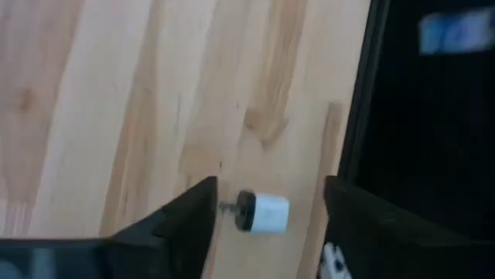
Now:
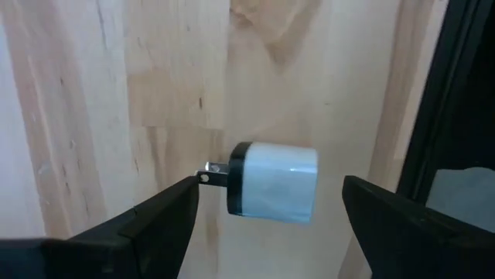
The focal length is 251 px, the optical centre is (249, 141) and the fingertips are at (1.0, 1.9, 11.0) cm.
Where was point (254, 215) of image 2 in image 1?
[258, 230]
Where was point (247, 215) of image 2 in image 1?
[254, 230]
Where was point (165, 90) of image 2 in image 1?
[202, 155]
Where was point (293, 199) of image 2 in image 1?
[276, 222]
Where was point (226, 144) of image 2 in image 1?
[231, 190]
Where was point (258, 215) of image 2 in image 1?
[260, 230]
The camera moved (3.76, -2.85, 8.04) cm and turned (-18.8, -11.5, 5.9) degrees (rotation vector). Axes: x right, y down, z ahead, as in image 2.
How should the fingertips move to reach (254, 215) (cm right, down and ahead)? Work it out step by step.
In image 1: (258, 230)
Lens distortion: small
Without the rotation = (258, 230) rotated by (18.8, 11.5, -5.9) degrees = (313, 141)
Shift in y = 141 - 215 = -74 px
Pixels from centre = 141 - 141 = 0 px
Depth = (focal length * move down - pixels from centre * move ahead) / shift = (251 * (-2.85) - 0 * 8.04) / (-74) = (-715.35 - 0) / (-74) = -715.35 / (-74) = 9.7 cm
Right of the camera = (x - centre x) * depth / focal length = (254 - 249) * 9.7 / 251 = 0.2 cm
Down from the camera = (y - centre y) * depth / focal length = (215 - 141) * 9.7 / 251 = 2.9 cm
Offset = (right, down, depth) - fingertips = (0.2, 2.9, 9.7) - (1.0, 1.9, 11.0) = (-0.8, 1.0, -1.3) cm
Would the fingertips close on that exact spot? yes
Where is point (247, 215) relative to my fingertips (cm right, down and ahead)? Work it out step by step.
In image 1: (254, 230)
Lens distortion: small
Without the rotation = (254, 230) rotated by (18.8, 11.5, -5.9) degrees = (309, 142)
Shift in y = 142 - 215 = -73 px
Pixels from centre = 142 - 141 = 1 px
Depth = (focal length * move down - pixels from centre * move ahead) / shift = (251 * (-2.85) - 1 * 8.04) / (-73) = (-715.35 - 8.04) / (-73) = -723.39 / (-73) = 9.9 cm
Right of the camera = (x - centre x) * depth / focal length = (247 - 249) * 9.9 / 251 = -0.1 cm
Down from the camera = (y - centre y) * depth / focal length = (215 - 141) * 9.9 / 251 = 2.9 cm
Offset = (right, down, depth) - fingertips = (-0.1, 2.9, 9.9) - (1.0, 1.9, 11.0) = (-1.1, 1.0, -1.1) cm
Would the fingertips close on that exact spot? yes
